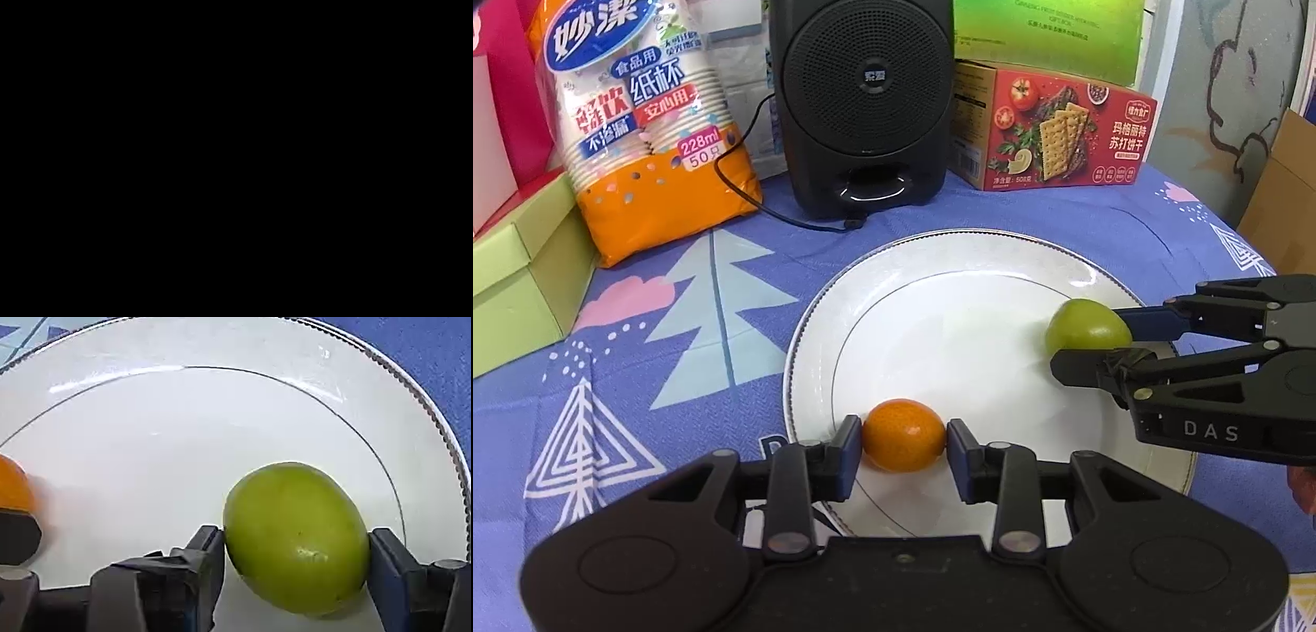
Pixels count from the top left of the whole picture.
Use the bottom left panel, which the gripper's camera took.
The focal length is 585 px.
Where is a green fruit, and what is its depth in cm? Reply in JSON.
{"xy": [294, 548], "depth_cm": 12.5}
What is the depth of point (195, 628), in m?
0.097
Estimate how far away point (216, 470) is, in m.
0.202
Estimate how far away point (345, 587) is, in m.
0.125
